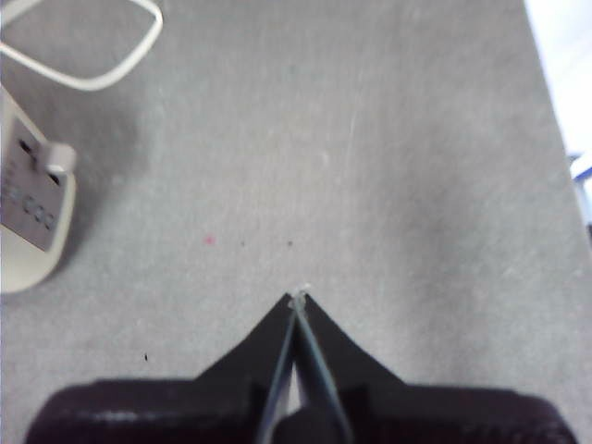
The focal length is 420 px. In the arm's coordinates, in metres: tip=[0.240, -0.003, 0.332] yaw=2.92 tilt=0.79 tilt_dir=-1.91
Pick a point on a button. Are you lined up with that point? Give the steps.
Button: pixel (57, 155)
Going straight down, the gripper lands at: (263, 369)
Offset right in the picture ≈ -0.178 m
Offset up in the picture ≈ 0.152 m
Picture right, in the arm's axes = (cos(yaw), sin(yaw)) = (cos(2.92), sin(2.92)) = (-0.976, 0.220)
Picture up, in the arm's axes = (-sin(yaw), cos(yaw)) = (-0.220, -0.976)
Move = offset right × picture right + offset up × picture up = -0.178 × (-0.976, 0.220) + 0.152 × (-0.220, -0.976) = (0.140, -0.188) m
New position = tip + move = (0.240, -0.003) + (0.140, -0.188) = (0.380, -0.191) m
Length of the move = √(0.140² + (-0.188)²) = 0.234 m
Lined up (within 0.02 m)? 0.234 ≥ 0.02, so no
